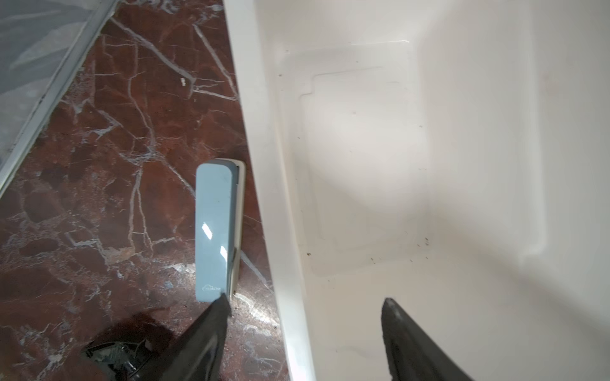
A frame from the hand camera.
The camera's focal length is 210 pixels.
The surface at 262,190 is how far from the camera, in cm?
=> I'd say 10.1 cm.
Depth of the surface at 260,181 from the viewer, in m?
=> About 0.100 m from the camera.
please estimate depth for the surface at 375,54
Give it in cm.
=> 27.3 cm, roughly.
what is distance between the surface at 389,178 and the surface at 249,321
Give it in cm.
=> Estimated: 25.4 cm.
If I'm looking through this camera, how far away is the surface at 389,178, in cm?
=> It's 28.8 cm away.
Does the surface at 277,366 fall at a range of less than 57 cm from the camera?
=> yes
